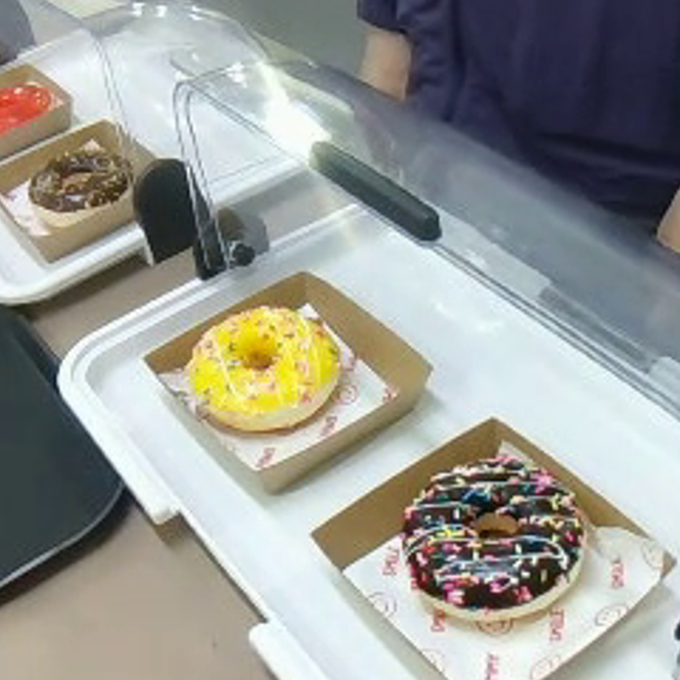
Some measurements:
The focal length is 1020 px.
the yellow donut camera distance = 64 cm
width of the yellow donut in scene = 9 cm
